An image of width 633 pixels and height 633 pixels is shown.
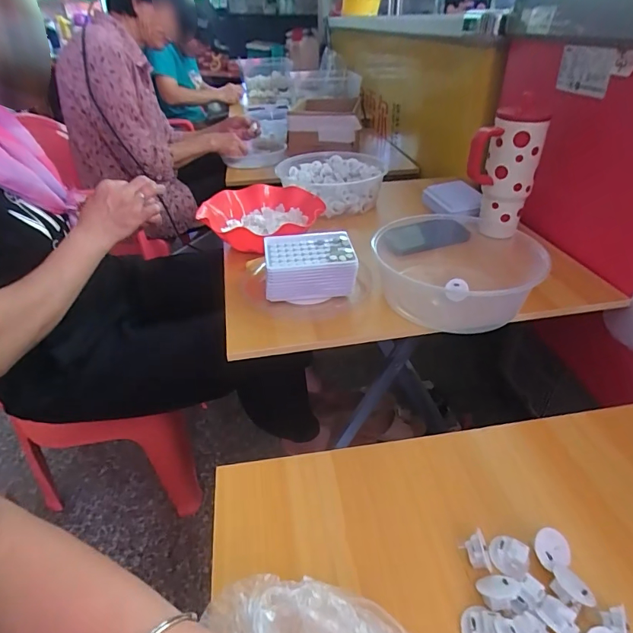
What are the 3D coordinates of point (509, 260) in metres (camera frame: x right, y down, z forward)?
(0.327, -0.095, 0.726)

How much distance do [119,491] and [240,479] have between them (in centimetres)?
76.3

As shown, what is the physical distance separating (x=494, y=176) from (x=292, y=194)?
414 millimetres

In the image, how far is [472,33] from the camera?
1.393m

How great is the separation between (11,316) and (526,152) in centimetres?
91.7

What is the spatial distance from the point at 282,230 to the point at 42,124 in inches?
89.67

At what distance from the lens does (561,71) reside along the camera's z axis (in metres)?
0.905

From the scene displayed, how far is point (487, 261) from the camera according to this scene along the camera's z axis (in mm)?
756

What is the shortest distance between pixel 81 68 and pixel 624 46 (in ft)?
6.074

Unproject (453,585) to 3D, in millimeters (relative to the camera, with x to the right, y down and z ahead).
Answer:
(115, 224, 357)

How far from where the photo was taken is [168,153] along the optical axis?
5.028 feet

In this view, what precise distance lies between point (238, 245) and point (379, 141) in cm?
174.0

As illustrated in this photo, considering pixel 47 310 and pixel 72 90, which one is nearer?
pixel 47 310

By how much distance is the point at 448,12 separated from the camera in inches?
77.08

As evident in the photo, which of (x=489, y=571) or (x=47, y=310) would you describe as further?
(x=47, y=310)

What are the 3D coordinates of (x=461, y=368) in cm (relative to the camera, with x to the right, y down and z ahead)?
(41.0, 14.8, 121.2)

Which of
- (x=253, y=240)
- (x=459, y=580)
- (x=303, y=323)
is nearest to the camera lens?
(x=459, y=580)

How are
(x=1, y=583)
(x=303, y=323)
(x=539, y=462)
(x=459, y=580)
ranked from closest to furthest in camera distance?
(x=1, y=583), (x=459, y=580), (x=539, y=462), (x=303, y=323)

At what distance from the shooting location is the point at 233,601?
1.060 ft

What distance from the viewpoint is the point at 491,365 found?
1175mm

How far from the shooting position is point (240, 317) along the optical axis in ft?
2.129

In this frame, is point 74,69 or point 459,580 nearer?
point 459,580

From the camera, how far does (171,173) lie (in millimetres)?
1566
